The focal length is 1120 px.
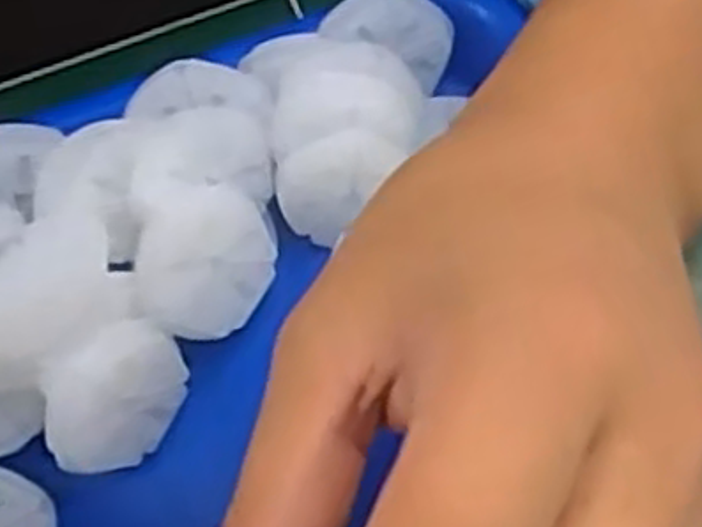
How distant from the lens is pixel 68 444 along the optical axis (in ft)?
0.902

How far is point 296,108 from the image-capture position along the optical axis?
293 millimetres

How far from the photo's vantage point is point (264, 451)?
0.204m

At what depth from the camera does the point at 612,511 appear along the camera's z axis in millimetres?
161

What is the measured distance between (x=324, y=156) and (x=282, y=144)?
0.013 metres

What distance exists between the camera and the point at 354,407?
0.200 meters

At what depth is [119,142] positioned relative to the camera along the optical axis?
288 mm

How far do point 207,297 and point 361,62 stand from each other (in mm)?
71

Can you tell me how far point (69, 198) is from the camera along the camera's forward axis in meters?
0.286

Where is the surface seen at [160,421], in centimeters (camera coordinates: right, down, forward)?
(-4.7, 4.0, 29.3)

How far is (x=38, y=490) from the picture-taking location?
29.0 centimetres

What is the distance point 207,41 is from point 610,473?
235 mm

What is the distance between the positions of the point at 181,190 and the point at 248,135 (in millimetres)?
23

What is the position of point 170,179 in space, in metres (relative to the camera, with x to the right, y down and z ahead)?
(-0.044, -0.021, 0.287)

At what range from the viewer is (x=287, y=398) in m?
0.206

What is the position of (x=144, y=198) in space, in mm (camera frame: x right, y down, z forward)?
(-50, -16, 285)
